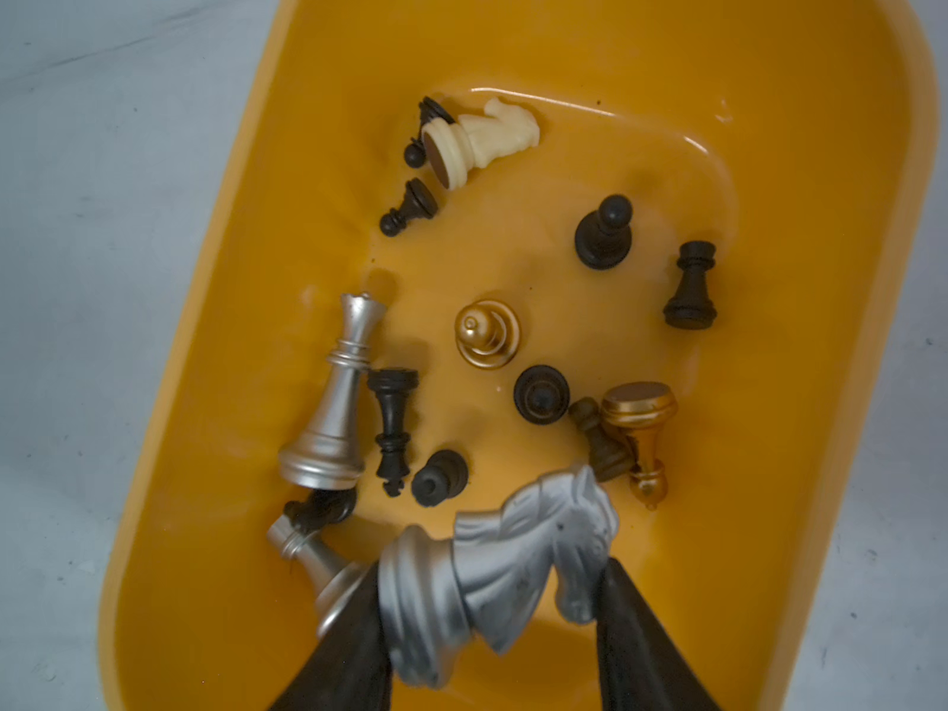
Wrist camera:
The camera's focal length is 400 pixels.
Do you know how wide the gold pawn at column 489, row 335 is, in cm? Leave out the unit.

2.4

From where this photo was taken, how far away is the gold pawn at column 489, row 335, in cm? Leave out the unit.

14.3

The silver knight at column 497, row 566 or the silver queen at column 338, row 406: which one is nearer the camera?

silver knight

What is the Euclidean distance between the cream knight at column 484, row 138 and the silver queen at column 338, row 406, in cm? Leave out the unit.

10.8

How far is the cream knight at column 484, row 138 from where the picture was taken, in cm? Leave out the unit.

15.0

